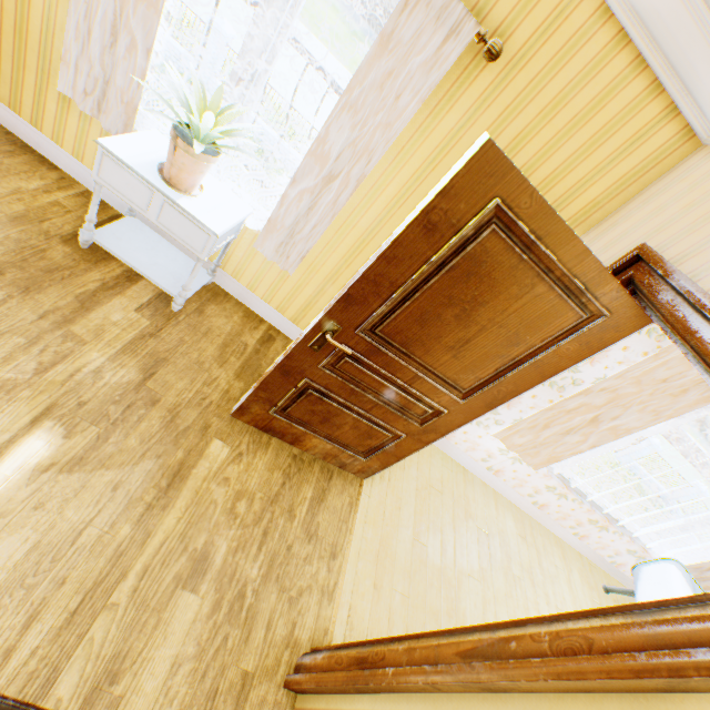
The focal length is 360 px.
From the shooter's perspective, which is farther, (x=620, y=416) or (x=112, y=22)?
(x=620, y=416)

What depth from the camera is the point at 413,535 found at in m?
3.03

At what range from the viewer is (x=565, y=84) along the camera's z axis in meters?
1.97

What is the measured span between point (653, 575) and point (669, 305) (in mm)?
4167

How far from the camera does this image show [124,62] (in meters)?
2.21

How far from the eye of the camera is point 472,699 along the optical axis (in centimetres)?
123

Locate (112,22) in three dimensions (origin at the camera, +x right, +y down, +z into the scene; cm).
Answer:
(-144, -198, 211)

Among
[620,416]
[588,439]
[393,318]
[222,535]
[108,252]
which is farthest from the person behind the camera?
[588,439]

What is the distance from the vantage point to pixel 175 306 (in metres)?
2.66

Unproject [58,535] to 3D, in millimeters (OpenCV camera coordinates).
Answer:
(-1386, 842, 1658)

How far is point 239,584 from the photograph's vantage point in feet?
6.59

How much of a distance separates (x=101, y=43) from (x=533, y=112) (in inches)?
104

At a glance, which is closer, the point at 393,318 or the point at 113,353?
the point at 393,318

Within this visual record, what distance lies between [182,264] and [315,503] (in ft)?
7.00

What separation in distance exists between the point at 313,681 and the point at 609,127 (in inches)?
132

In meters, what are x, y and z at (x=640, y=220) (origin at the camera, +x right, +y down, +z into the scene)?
(1.64, -0.77, 2.04)

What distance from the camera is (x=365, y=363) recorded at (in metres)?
2.10

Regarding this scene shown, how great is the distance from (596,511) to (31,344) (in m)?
5.44

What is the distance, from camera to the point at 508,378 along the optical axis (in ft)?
6.83

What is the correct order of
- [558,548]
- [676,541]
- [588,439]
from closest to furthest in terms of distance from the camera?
[588,439]
[558,548]
[676,541]

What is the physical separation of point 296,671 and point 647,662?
1.76 m

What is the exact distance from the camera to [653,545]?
4.42 meters

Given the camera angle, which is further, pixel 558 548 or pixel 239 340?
pixel 558 548
